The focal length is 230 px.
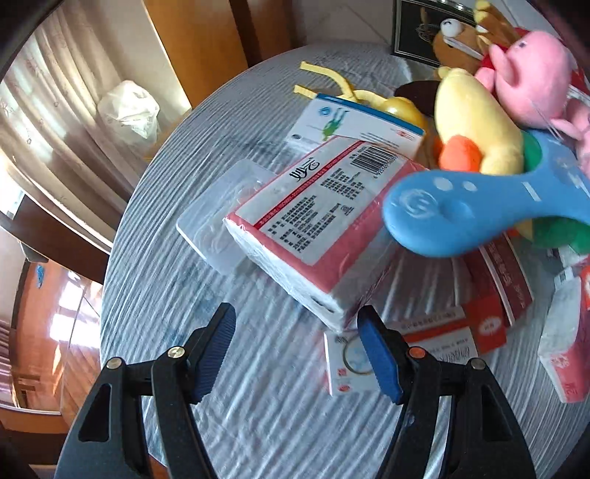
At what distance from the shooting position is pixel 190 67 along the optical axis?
0.500 metres

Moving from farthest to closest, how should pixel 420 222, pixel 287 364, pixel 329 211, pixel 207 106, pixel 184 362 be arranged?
pixel 207 106 → pixel 287 364 → pixel 329 211 → pixel 420 222 → pixel 184 362

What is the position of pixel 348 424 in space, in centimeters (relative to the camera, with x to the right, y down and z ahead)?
(3.7, 12.1, 11.8)

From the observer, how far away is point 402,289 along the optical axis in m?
0.152

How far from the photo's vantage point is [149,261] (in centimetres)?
19.3

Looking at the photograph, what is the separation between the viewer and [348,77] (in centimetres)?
29.3

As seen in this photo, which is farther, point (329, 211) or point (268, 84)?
point (268, 84)

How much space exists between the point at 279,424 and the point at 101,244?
1376 mm

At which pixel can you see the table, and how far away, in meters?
[229, 387], 0.139 meters

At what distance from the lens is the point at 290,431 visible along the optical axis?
0.121 metres

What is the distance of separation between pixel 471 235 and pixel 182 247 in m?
0.217

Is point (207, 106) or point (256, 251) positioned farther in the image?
point (207, 106)

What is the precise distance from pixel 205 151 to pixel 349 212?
0.215 metres

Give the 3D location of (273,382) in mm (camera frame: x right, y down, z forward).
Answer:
(-15, 93, 138)

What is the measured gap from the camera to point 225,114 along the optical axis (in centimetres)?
28.2

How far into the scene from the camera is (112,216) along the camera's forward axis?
97.8 centimetres

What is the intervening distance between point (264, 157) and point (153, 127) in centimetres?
97.4

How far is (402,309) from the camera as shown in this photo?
0.146m

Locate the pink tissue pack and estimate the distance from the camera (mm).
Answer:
[325, 228], 118 mm
